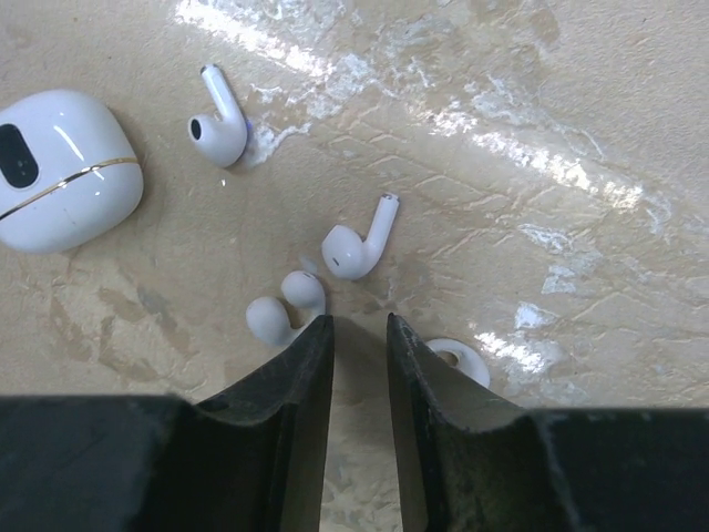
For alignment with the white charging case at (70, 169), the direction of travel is left.
